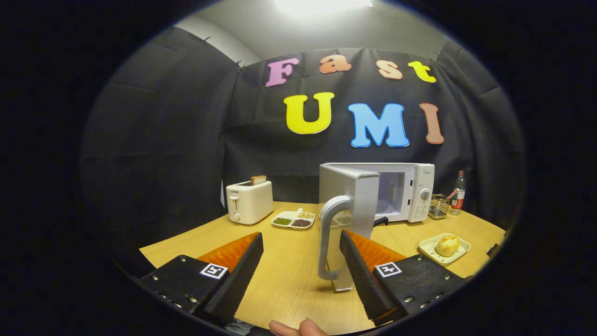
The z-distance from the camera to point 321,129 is 33 in.
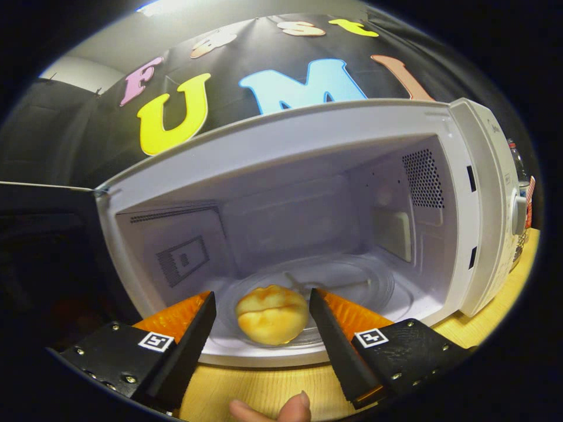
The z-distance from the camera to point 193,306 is 4 in.
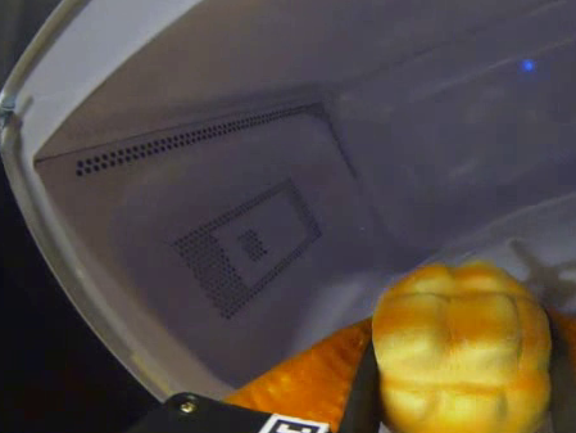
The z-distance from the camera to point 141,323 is 6 in.
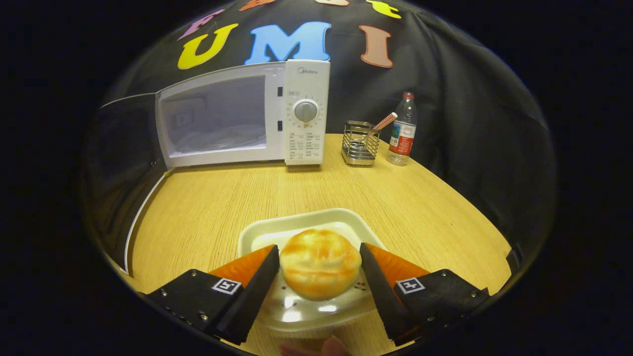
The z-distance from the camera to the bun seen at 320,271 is 4 in.
